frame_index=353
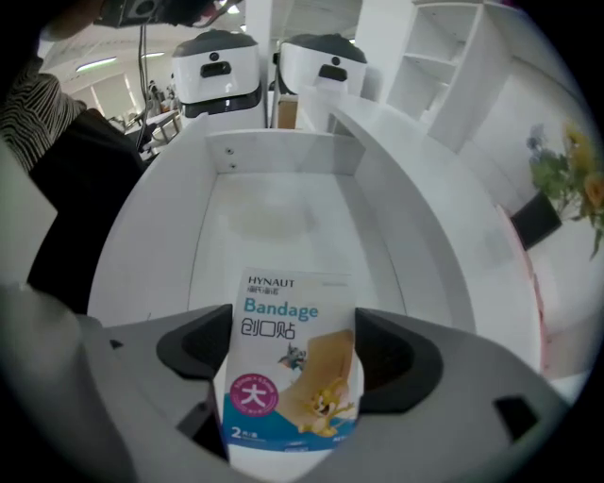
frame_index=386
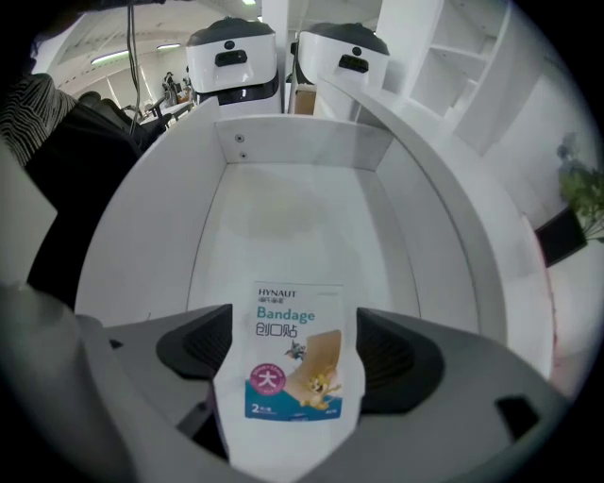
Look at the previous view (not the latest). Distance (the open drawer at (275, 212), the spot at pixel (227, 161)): 132 mm
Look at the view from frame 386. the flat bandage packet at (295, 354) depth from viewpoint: 121 mm
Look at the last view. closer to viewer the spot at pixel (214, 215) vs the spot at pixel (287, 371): the spot at pixel (287, 371)
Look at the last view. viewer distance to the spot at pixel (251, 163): 221 mm
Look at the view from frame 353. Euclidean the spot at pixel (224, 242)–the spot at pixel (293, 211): 110 mm
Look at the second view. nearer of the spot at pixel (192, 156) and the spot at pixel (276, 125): the spot at pixel (192, 156)
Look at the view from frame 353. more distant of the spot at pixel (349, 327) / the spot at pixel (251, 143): the spot at pixel (251, 143)
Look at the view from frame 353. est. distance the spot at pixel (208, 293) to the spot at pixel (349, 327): 157 mm
